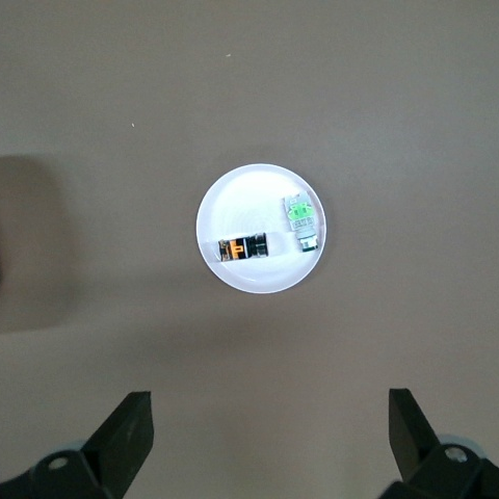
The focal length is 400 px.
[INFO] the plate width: 7 in.
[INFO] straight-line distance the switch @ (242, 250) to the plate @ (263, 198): 3 in.
